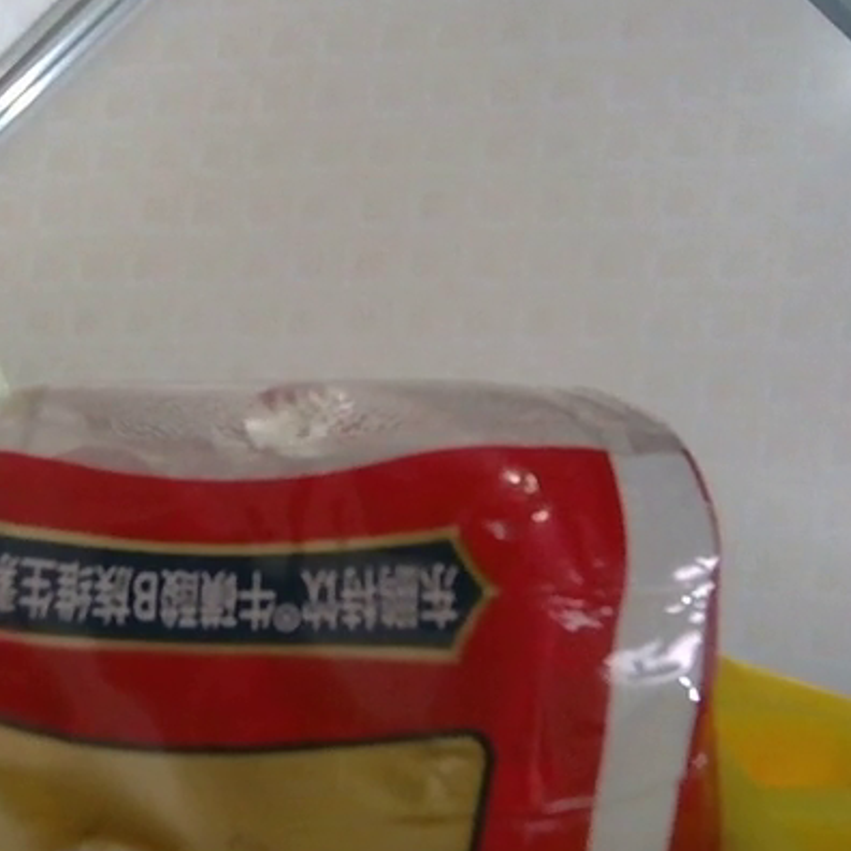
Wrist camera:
From the fingertips, the distance to the bottle at 297,639 comes to 1.7 inches.
